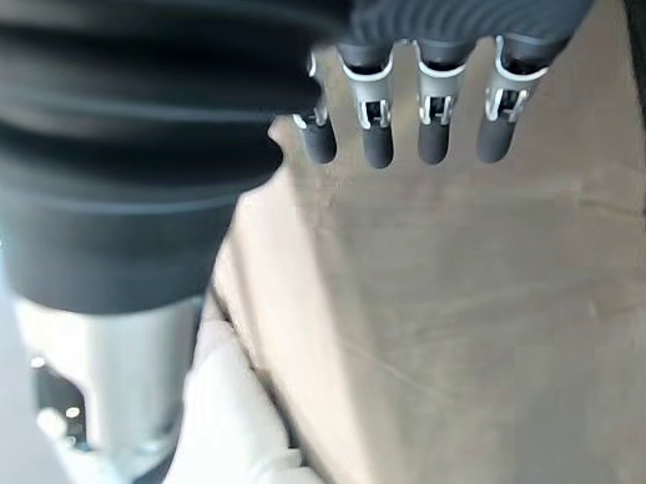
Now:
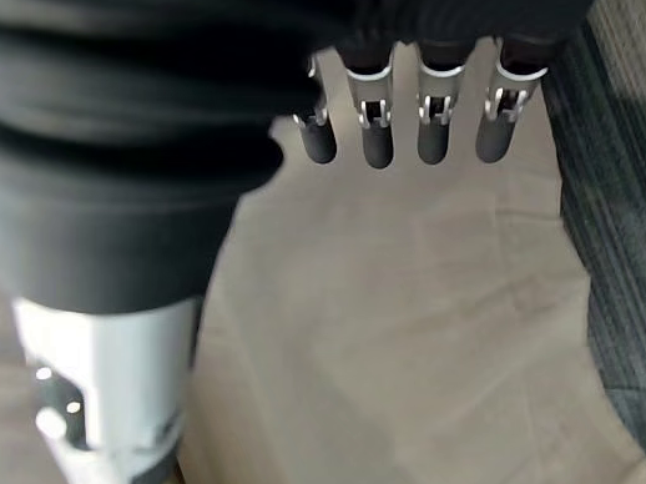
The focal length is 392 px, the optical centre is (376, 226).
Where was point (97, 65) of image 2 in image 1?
on the gripper
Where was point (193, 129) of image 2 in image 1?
on the gripper
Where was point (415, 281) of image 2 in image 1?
[493, 260]
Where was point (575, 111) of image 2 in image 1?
out of view
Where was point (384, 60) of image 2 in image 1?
on the gripper
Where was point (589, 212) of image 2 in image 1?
out of view
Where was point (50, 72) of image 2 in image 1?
on the gripper
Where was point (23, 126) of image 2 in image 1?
on the gripper
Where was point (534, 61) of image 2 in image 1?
on the gripper
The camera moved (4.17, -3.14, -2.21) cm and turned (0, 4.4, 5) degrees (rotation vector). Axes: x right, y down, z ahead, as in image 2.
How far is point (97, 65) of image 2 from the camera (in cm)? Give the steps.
Match in image 1: it moves with the camera, so can't triangulate
Depth by eye: about 4.7 cm
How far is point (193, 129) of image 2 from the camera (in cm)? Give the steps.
Match in image 1: it moves with the camera, so can't triangulate
Depth by eye: about 5.7 cm
